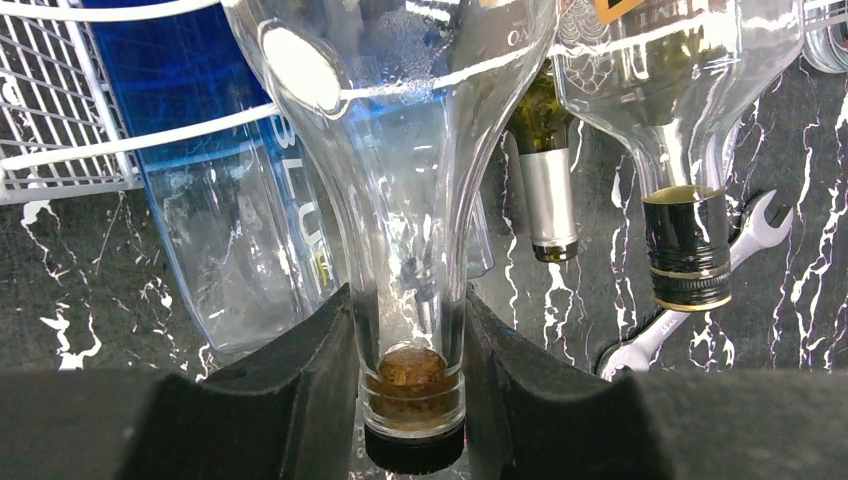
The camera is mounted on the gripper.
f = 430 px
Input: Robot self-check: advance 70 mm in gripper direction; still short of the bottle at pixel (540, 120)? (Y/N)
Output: Y
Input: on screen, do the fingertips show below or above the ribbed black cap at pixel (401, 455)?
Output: above
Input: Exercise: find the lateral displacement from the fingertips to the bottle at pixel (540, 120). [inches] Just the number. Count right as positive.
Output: +2.8
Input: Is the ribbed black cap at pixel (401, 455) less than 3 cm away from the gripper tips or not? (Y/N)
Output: N
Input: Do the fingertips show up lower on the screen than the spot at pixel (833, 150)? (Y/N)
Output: Y
